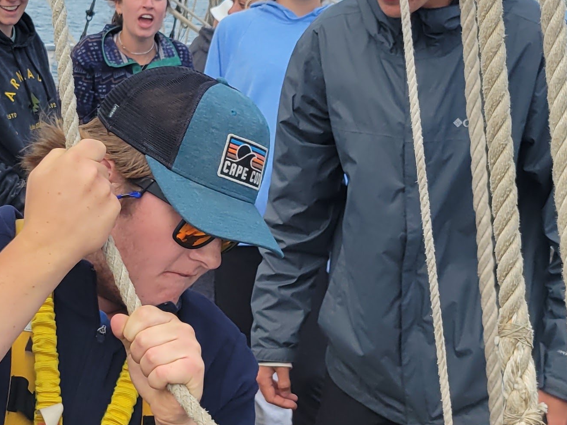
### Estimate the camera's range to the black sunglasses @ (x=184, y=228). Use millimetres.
1267

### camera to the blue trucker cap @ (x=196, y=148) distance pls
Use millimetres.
1261

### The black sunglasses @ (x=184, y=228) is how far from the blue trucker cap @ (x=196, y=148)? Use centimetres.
8.2

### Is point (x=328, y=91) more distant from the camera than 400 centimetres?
nope

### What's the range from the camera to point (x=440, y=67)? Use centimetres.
176.6

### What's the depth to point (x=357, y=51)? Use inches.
72.5

